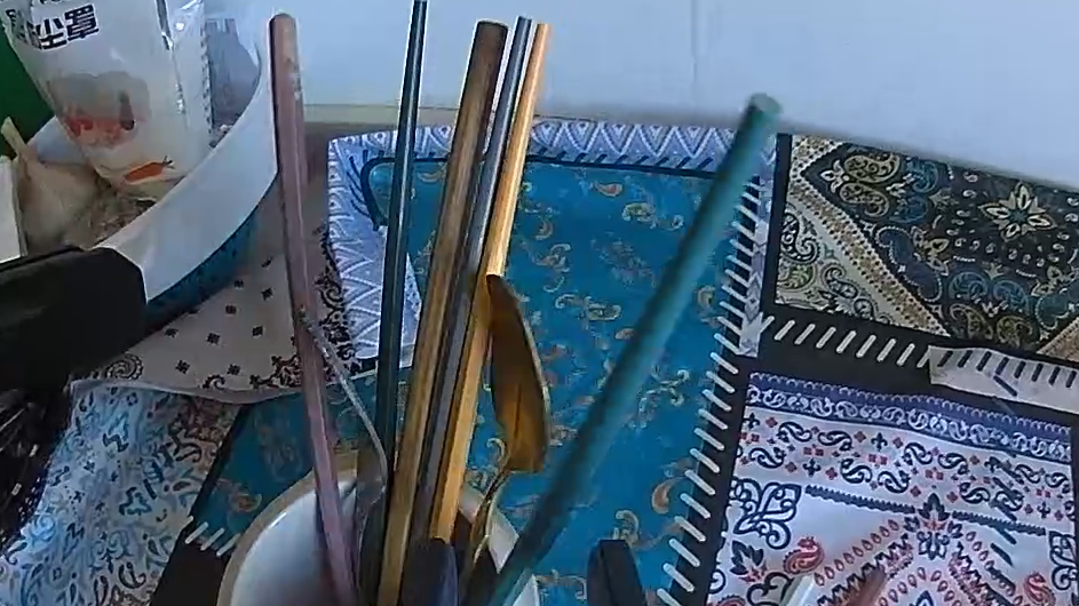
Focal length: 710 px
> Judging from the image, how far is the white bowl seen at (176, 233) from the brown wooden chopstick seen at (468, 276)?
0.191 m.
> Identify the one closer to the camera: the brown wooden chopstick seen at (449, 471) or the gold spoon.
The gold spoon.
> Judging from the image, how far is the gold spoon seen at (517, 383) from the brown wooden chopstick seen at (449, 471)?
0.038 m.
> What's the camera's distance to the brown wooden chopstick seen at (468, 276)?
0.162 m.
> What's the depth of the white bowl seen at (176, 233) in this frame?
0.285 m.
